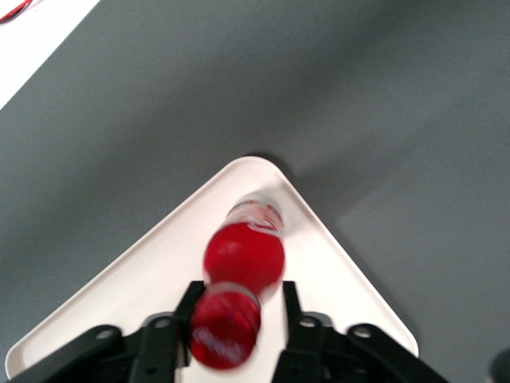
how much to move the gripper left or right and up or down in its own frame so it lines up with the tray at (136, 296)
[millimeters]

left 120; down 78

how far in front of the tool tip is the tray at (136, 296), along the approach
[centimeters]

15.8

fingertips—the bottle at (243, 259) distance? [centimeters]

1.9

